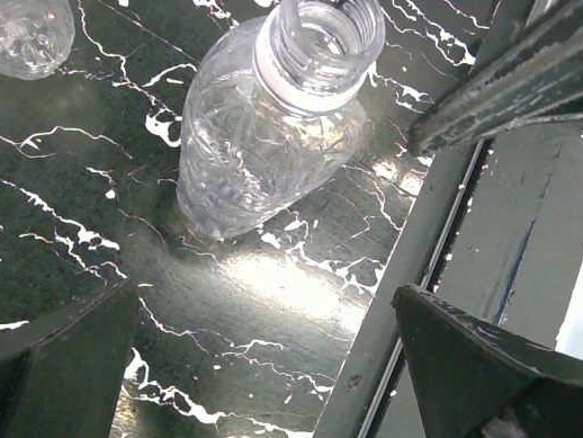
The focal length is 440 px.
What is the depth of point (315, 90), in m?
0.12
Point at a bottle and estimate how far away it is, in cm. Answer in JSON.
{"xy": [275, 116], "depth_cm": 13.1}
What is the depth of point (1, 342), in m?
0.09
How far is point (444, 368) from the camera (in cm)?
10.8
